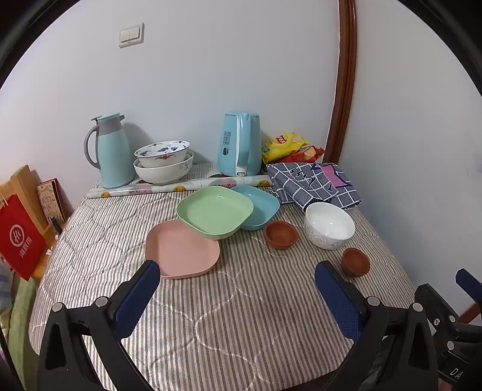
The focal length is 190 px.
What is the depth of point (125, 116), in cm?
50.7
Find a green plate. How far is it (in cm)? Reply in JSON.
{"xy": [214, 211], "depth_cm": 40.4}
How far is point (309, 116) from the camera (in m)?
0.647
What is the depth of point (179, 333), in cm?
22.5
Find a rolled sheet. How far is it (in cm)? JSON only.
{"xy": [181, 188], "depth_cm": 50.6}
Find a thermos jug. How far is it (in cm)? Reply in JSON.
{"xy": [110, 150], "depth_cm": 44.6}
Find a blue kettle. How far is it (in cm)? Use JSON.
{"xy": [241, 144], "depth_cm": 46.2}
